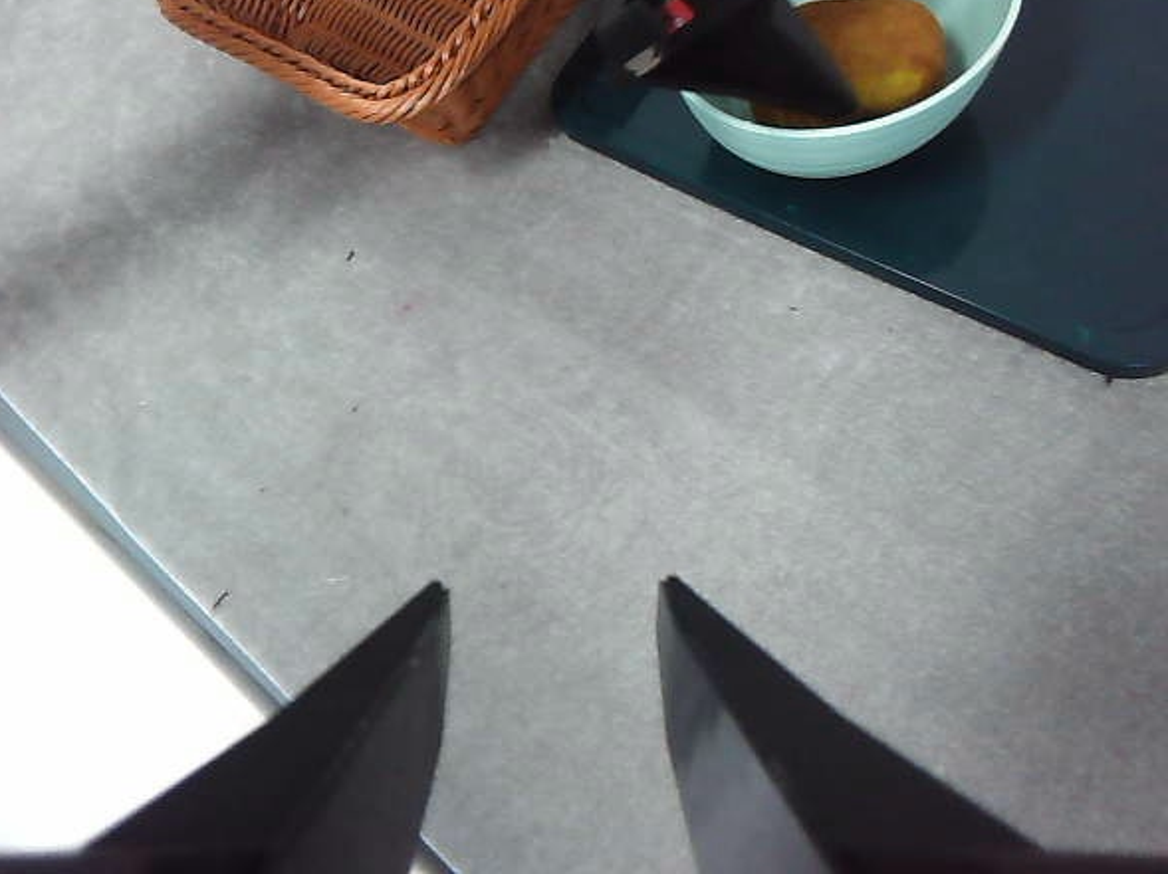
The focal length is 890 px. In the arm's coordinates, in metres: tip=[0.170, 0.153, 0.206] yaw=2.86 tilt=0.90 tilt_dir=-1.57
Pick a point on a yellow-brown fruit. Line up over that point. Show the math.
Yellow-brown fruit: at (871, 46)
Spot straight below the gripper: (747, 753)
Error right in the image: about 0.072 m
Error up in the image: about 0.224 m
Image right, in the arm's axes = (cos(yaw), sin(yaw)) = (cos(2.86), sin(2.86)) = (-0.961, 0.278)
Image up, in the arm's axes = (-sin(yaw), cos(yaw)) = (-0.278, -0.961)
Move = error right * image right + error up * image up = 0.072 * (-0.961, 0.278) + 0.224 * (-0.278, -0.961) = (-0.131, -0.195) m
Goal = tip + move = (0.170, 0.153) + (-0.131, -0.195) = (0.039, -0.042) m
Length of the move = sqrt((-0.131)^2 + (-0.195)^2) = 0.235 m
Lined up already (within 0.02 m)? 0.235 >= 0.02, so no
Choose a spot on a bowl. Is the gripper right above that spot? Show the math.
Bowl: at (891, 131)
Spot straight below the gripper: (747, 753)
Error right in the image: about 0.072 m
Error up in the image: about 0.181 m
Image right, in the arm's axes = (cos(yaw), sin(yaw)) = (cos(2.86), sin(2.86)) = (-0.961, 0.278)
Image up, in the arm's axes = (-sin(yaw), cos(yaw)) = (-0.278, -0.961)
Move = error right * image right + error up * image up = 0.072 * (-0.961, 0.278) + 0.181 * (-0.278, -0.961) = (-0.120, -0.154) m
Goal = tip + move = (0.170, 0.153) + (-0.120, -0.154) = (0.050, -0.001) m
Length of the move = sqrt((-0.120)^2 + (-0.154)^2) = 0.195 m
Lined up (within 0.02 m)? 0.195 >= 0.02, so no
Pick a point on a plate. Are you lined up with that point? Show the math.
Plate: at (1030, 220)
Spot straight below the gripper: (747, 753)
Error right in the image: about 0.115 m
Error up in the image: about 0.171 m
Image right, in the arm's axes = (cos(yaw), sin(yaw)) = (cos(2.86), sin(2.86)) = (-0.961, 0.278)
Image up, in the arm's axes = (-sin(yaw), cos(yaw)) = (-0.278, -0.961)
Move = error right * image right + error up * image up = 0.115 * (-0.961, 0.278) + 0.171 * (-0.278, -0.961) = (-0.158, -0.132) m
Goal = tip + move = (0.170, 0.153) + (-0.158, -0.132) = (0.012, 0.021) m
Length of the move = sqrt((-0.158)^2 + (-0.132)^2) = 0.206 m
Lined up (within 0.02 m)? 0.206 >= 0.02, so no
